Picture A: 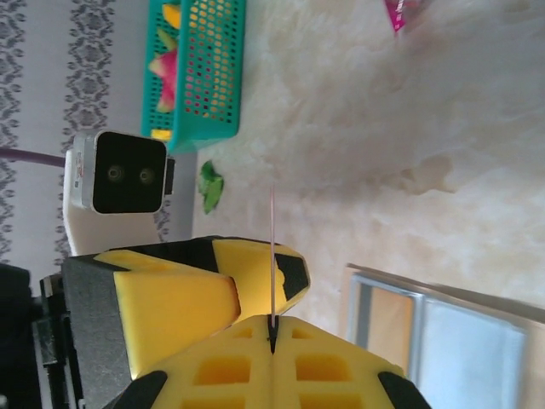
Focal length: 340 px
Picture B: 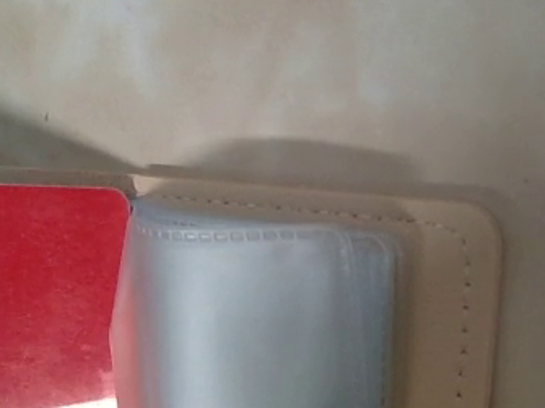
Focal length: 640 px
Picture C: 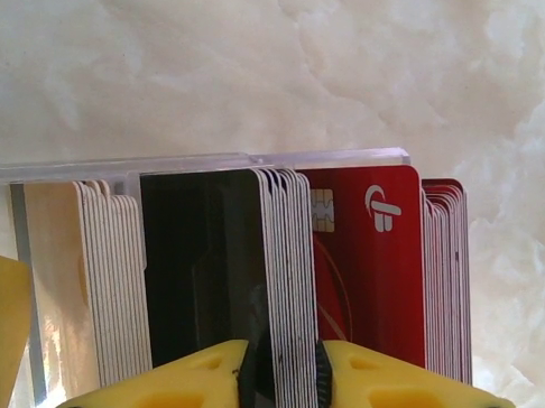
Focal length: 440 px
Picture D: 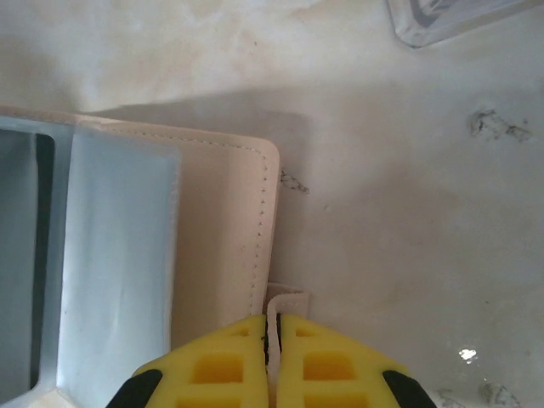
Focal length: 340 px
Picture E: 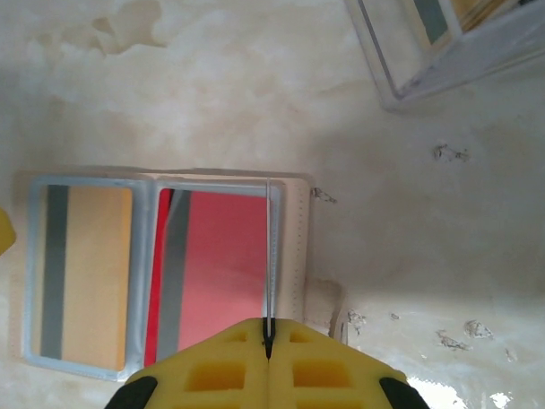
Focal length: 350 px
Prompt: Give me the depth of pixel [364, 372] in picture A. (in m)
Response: 0.063 m

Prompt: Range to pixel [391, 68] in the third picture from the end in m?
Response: 0.184 m

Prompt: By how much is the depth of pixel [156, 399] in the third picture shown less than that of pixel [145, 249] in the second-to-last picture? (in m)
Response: 0.024 m

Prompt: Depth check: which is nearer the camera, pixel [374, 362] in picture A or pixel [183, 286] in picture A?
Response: pixel [374, 362] in picture A

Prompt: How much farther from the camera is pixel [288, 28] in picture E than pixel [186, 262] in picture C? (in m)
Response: 0.061 m

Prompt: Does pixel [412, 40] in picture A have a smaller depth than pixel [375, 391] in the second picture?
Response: no

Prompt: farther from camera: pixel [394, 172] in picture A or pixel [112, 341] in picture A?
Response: pixel [394, 172] in picture A

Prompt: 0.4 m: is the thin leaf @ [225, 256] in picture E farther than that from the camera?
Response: no

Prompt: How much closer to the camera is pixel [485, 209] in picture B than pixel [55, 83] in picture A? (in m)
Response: 0.520 m

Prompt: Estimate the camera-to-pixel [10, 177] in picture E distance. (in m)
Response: 0.193 m

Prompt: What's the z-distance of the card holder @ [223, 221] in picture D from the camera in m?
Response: 0.099 m

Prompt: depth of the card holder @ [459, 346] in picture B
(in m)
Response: 0.080 m

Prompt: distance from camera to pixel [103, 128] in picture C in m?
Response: 0.142 m

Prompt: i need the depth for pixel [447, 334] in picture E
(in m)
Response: 0.141 m

